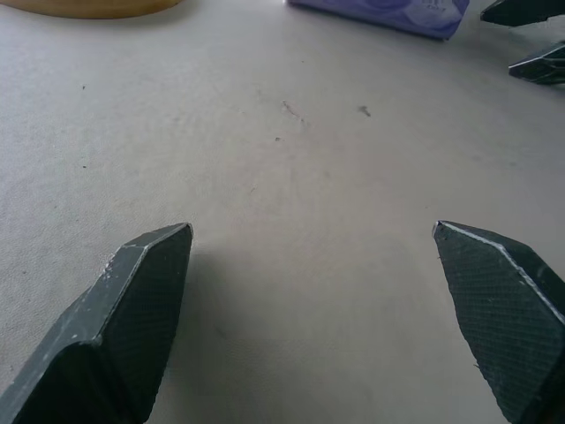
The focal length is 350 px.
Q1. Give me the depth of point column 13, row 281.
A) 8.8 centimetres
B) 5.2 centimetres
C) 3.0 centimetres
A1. A

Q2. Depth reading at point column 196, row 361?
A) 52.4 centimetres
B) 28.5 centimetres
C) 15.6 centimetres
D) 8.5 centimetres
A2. D

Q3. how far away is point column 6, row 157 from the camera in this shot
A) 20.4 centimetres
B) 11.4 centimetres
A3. B

